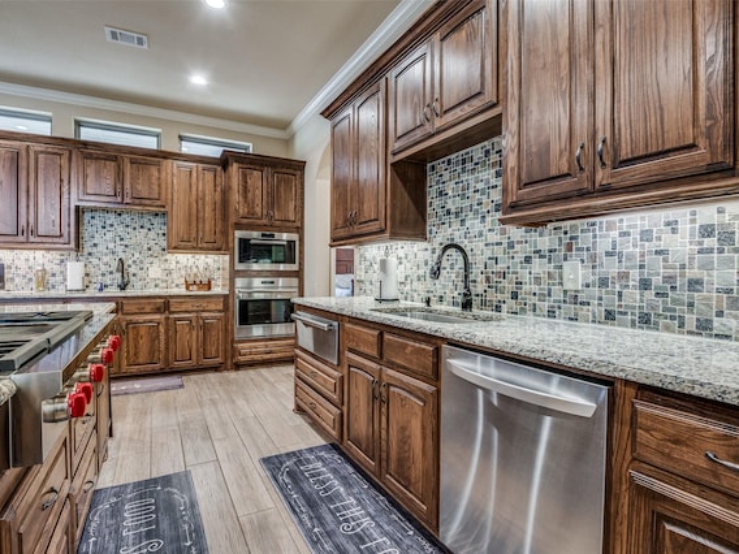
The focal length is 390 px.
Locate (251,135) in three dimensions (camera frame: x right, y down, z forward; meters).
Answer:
(-1.62, -1.93, 5.29)

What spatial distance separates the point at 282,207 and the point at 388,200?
8.33ft

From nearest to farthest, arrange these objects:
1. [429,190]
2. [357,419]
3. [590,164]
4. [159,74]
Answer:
[590,164]
[357,419]
[429,190]
[159,74]

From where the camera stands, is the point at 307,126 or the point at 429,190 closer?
the point at 429,190

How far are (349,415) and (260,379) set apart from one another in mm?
2192

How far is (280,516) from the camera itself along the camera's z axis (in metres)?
1.86

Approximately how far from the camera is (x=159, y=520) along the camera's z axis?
180cm

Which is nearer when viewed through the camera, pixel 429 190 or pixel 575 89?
pixel 575 89

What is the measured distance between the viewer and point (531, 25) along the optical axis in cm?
161

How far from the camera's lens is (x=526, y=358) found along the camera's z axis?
49.4 inches

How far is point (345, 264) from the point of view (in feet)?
23.8

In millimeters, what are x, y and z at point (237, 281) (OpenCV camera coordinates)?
(-1560, 54, 4534)

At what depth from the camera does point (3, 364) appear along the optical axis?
814 millimetres

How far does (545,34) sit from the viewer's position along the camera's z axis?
1556 millimetres

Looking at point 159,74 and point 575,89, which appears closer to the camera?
point 575,89

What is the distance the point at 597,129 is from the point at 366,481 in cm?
201

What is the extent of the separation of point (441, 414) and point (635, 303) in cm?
89

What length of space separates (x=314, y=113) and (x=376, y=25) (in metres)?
1.65

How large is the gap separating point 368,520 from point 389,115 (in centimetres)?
232

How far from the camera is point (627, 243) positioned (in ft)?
5.29

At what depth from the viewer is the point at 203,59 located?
355cm

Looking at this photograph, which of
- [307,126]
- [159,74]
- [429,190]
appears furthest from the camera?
[307,126]

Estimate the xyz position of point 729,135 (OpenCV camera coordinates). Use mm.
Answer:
(970, -381, 1091)
